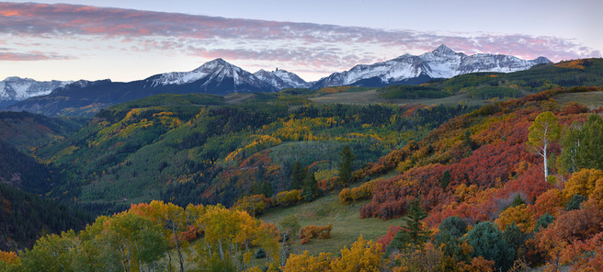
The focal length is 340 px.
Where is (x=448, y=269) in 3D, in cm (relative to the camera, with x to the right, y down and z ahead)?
(1176, 1073, 2698)

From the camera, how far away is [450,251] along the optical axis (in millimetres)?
27953

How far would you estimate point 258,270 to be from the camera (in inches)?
1547

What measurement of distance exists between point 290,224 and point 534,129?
123ft

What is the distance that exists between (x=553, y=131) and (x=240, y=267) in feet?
160

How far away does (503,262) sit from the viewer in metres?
28.3

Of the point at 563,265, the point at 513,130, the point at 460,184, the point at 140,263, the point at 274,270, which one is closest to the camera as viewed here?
the point at 563,265

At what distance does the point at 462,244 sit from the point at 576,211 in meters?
9.18

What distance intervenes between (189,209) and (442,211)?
40.6 m

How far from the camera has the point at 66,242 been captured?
50438 mm

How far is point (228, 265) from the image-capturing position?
143ft

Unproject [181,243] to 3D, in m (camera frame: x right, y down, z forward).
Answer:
(-19.51, 17.57, 54.72)

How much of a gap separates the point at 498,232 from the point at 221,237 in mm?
36644

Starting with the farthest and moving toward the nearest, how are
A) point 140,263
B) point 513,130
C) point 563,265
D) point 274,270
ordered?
point 513,130 → point 140,263 → point 274,270 → point 563,265

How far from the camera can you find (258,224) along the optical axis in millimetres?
57156

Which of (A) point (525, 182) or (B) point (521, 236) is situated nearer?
(B) point (521, 236)

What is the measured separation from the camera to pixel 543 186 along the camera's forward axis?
41500 mm

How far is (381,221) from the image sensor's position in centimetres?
6309

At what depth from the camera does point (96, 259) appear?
46438 mm

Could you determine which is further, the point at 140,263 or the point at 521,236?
the point at 140,263

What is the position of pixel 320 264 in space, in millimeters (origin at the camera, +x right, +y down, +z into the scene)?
(1716, 11680, 30641)

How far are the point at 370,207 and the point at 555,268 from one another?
47.4 meters

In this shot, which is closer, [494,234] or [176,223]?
[494,234]
